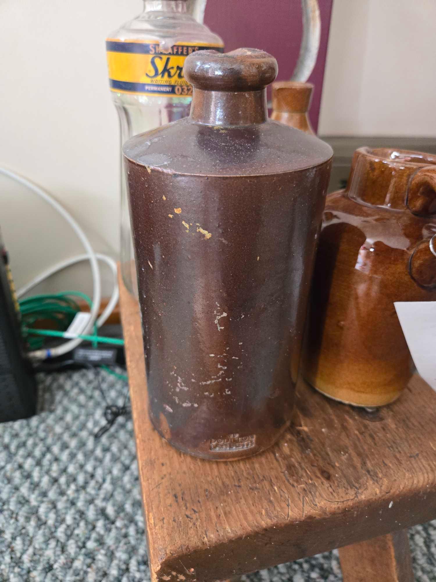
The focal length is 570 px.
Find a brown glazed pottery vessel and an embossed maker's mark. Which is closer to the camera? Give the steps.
Brown glazed pottery vessel: pixel (225, 258), depth: about 29.6 cm
Embossed maker's mark: pixel (232, 442), depth: about 35.0 cm
Compare the depths: 29.6 < 35.0
Closer: brown glazed pottery vessel
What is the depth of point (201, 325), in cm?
31.4
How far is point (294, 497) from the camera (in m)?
0.34
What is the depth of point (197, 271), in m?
0.30
